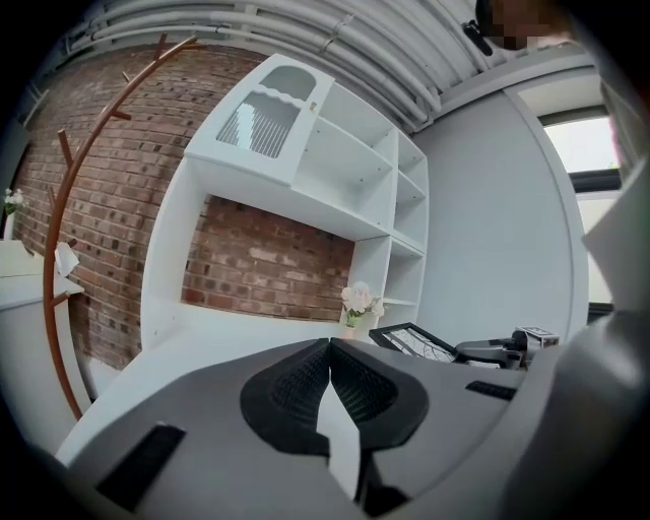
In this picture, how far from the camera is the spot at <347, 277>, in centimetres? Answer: 86.6 cm.
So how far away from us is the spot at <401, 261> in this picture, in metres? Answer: 0.815 m.
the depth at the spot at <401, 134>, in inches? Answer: 26.3 in.
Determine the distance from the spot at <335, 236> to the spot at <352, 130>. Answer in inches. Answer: 24.8 in.
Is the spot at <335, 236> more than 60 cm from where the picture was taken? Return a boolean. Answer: True
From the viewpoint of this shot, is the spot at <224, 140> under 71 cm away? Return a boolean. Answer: True
